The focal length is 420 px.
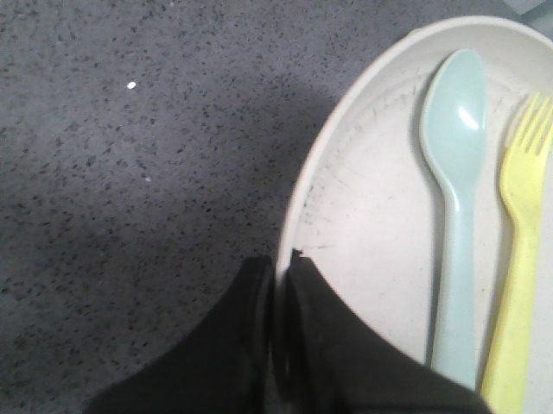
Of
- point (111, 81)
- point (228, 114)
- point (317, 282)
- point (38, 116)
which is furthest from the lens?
point (228, 114)

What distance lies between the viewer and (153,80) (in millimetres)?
228

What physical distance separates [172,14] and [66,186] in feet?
0.387

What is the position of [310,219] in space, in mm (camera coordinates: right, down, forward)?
(12, 11, 145)

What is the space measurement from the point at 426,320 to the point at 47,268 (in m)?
0.160

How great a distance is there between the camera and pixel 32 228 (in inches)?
7.09

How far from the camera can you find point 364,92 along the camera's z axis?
5.58 inches

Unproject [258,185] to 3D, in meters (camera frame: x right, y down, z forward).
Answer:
(-0.011, -0.001, 0.248)

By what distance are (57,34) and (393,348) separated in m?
0.210

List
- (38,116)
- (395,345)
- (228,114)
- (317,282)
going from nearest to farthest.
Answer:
(317,282), (395,345), (38,116), (228,114)

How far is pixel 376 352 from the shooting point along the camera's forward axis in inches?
2.84

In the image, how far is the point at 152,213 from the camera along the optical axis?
210 millimetres

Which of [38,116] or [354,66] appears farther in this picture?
[354,66]

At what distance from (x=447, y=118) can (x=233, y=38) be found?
0.146 meters

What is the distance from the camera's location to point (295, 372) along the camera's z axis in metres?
0.093

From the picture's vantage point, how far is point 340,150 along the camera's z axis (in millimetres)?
154

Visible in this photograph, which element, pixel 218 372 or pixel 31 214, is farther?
pixel 31 214

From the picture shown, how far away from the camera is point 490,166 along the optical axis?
19.9cm

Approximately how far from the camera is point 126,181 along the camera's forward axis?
206 millimetres

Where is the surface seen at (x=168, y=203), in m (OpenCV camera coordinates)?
(-0.055, 0.008, 0.215)

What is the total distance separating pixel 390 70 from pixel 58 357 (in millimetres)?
172

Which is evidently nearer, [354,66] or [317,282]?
[317,282]

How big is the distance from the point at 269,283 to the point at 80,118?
0.142 m
